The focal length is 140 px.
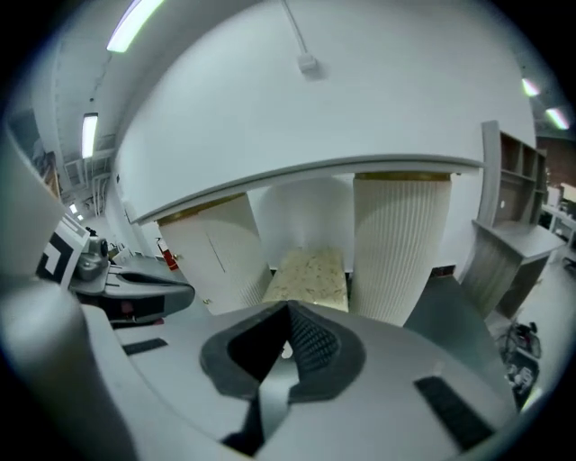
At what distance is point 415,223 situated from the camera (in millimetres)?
233

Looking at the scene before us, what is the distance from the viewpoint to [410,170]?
0.565 ft

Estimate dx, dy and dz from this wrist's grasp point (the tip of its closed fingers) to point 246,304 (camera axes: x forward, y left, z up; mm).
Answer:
(415, 177, -257)

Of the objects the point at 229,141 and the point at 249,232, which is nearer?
the point at 229,141

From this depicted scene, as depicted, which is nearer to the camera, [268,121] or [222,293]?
[268,121]

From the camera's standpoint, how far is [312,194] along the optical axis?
71.0 centimetres

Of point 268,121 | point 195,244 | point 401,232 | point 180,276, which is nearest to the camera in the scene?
point 268,121

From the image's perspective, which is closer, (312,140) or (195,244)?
(312,140)

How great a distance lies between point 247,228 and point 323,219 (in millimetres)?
430

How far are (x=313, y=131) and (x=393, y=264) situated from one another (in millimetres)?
357

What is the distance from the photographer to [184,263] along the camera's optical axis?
1.297 feet

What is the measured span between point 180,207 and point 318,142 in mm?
322

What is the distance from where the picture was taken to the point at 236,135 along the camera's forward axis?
0.200m

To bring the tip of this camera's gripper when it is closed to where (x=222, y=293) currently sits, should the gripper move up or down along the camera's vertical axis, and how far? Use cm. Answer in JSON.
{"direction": "down", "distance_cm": 18.2}

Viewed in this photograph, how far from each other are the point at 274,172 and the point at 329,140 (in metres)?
0.102

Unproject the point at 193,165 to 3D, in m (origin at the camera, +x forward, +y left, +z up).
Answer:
(0.231, 0.199, 0.138)

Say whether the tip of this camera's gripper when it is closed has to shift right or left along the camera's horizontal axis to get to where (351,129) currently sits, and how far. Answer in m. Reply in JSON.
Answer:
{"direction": "right", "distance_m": 0.099}

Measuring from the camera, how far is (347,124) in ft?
0.532

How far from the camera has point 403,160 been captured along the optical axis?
0.154 metres

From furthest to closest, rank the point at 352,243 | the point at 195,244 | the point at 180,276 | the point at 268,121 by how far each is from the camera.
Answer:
the point at 180,276 > the point at 352,243 > the point at 195,244 > the point at 268,121

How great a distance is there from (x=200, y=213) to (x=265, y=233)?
560mm

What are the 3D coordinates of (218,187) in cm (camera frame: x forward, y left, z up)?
(23.9, 13.9, 8.6)

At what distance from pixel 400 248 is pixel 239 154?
0.404 m

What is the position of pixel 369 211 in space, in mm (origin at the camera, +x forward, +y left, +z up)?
(307, -199, 51)

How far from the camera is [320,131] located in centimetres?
17.6

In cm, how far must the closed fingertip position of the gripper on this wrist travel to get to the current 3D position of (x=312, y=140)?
21.3

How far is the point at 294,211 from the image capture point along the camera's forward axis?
30.59 inches
